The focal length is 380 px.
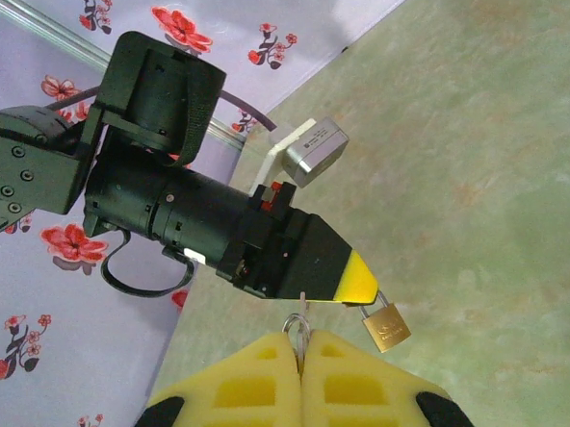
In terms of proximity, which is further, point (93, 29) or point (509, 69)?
point (93, 29)

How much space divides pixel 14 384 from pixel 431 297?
27.96 inches

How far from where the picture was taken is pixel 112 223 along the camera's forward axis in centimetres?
25.0

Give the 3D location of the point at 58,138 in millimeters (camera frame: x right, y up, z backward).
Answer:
(-133, 44, -221)

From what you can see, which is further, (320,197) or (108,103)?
(320,197)

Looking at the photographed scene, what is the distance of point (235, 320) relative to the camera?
20.51 inches

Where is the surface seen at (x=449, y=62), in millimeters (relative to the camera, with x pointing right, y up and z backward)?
(170, 156, -380)

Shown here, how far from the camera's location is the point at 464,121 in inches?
12.85

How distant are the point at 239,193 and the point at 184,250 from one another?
52mm

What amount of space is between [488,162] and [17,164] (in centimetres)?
31.5

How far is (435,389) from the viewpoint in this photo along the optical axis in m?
0.06

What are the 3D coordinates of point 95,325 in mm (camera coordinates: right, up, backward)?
(-363, -215, -724)

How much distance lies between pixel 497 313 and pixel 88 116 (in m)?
0.27

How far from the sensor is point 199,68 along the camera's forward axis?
223 millimetres

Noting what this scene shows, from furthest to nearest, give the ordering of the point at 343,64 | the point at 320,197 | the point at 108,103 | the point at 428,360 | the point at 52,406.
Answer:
the point at 52,406 > the point at 343,64 > the point at 320,197 > the point at 428,360 > the point at 108,103

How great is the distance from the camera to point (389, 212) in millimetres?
357

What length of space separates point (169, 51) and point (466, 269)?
242 millimetres

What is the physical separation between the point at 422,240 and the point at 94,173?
249 millimetres

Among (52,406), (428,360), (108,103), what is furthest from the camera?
(52,406)

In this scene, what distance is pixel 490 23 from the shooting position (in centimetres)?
35.4

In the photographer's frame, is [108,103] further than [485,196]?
No

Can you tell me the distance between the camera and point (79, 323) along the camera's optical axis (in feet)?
2.33

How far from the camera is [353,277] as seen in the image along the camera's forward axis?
24.0 centimetres
